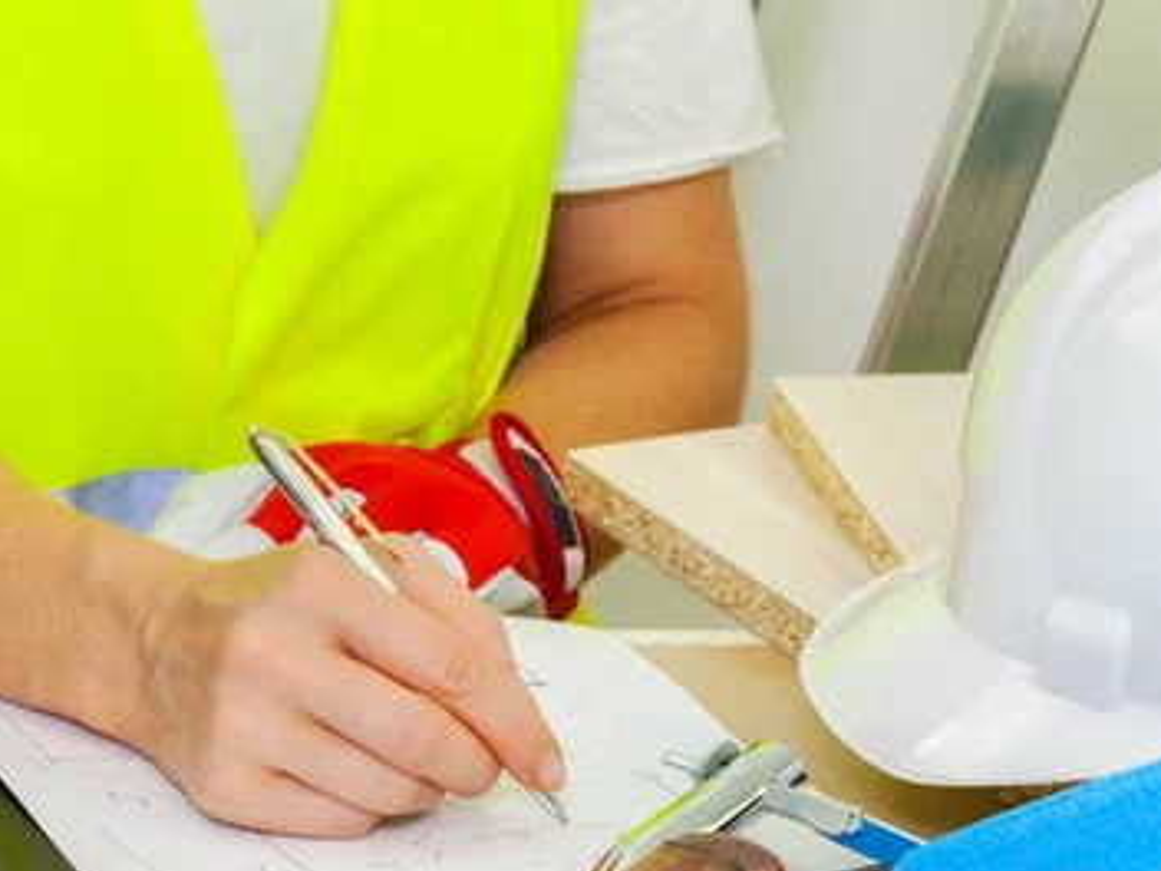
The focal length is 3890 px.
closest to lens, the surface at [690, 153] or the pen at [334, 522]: The pen at [334, 522]
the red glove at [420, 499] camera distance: 1.2 m
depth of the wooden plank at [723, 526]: 1.2 m
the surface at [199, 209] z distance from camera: 1.4 m
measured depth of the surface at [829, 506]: 1.3 m
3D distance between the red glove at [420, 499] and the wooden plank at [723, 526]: 0.1 m
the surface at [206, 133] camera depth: 1.4 m
